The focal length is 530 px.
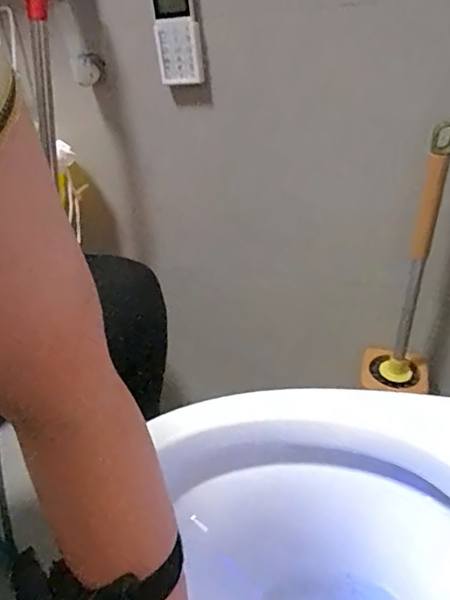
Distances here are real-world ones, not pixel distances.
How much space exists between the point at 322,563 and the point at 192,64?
25.48 inches

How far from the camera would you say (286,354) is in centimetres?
97.9

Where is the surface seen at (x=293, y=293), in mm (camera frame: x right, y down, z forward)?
(118, -12, 923)

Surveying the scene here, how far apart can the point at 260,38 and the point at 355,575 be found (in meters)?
0.69

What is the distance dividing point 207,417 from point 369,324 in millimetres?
376

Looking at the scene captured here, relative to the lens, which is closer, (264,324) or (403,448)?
(403,448)

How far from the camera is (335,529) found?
0.63 meters

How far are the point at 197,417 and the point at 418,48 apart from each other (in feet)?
1.56

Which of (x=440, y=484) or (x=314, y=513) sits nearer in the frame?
(x=440, y=484)

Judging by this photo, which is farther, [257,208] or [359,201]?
[257,208]

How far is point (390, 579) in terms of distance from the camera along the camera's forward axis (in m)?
0.60

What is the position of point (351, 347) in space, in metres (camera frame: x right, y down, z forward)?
(0.218, 0.082, 0.918)

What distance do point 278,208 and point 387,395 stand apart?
0.39 m

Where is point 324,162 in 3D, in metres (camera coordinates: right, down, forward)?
(0.152, -0.210, 0.809)

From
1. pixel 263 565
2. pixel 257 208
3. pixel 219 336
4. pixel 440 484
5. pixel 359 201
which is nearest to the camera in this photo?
pixel 440 484

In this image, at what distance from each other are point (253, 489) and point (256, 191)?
0.48m

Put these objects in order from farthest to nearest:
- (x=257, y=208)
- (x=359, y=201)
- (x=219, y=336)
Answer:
(x=219, y=336)
(x=257, y=208)
(x=359, y=201)

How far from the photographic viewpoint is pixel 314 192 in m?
0.85

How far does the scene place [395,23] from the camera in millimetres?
549

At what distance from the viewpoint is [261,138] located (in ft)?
2.87

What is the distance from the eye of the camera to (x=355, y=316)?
892 mm

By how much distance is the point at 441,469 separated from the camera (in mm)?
553

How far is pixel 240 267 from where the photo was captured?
37.16 inches
